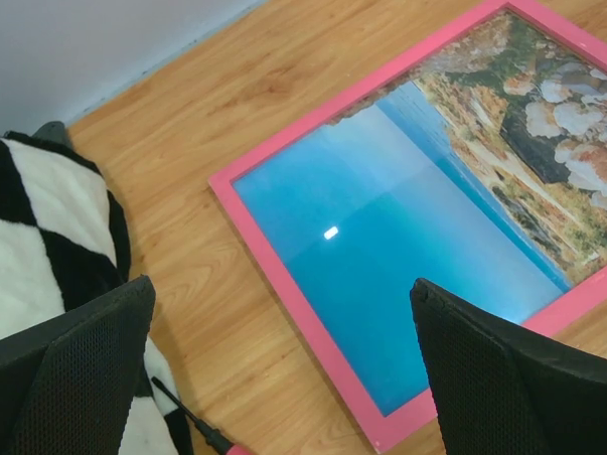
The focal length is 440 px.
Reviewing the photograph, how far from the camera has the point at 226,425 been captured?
15.76 inches

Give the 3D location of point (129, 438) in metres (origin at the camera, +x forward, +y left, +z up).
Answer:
(0.292, 0.120, -0.146)

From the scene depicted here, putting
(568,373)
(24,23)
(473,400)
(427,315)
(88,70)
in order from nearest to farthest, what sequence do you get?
(568,373) → (473,400) → (427,315) → (24,23) → (88,70)

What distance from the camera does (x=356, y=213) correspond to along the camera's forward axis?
0.46m

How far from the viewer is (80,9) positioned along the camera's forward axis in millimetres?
532

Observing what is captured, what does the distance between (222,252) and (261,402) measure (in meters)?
0.16

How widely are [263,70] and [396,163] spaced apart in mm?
235

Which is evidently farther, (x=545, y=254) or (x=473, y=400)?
(x=545, y=254)

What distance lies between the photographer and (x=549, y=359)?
8.1 centimetres

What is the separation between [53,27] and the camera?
1.738ft

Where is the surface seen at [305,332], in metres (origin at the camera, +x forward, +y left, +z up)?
(0.410, -0.001, -0.099)

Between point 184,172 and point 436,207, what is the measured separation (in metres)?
0.30

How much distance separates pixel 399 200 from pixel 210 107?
0.933 feet

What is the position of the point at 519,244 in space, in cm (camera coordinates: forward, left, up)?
(41.2, -20.0, -1.5)

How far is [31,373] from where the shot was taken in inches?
2.98

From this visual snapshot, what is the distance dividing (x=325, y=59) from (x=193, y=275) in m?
0.32

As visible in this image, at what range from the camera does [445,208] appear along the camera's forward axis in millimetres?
441

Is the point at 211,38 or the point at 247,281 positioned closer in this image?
the point at 247,281

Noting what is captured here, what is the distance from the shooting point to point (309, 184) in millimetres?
483

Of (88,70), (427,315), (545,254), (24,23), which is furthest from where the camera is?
(88,70)

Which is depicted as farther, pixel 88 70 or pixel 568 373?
pixel 88 70

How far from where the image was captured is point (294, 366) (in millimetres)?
412

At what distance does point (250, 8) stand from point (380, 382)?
54.9 centimetres
